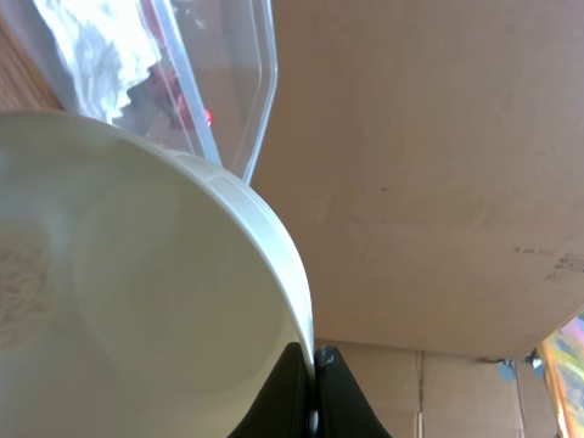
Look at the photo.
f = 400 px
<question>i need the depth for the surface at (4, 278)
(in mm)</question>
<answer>approx. 123 millimetres</answer>
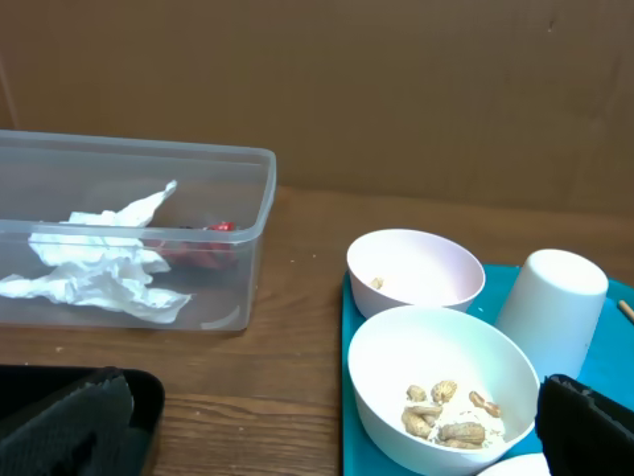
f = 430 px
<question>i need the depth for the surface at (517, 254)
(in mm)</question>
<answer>approx. 494 millimetres</answer>
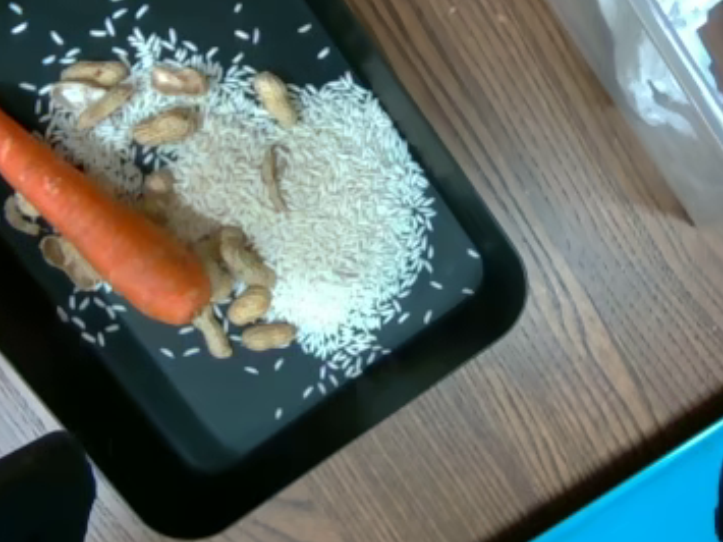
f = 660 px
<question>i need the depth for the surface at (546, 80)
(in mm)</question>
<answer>approx. 287 millimetres</answer>
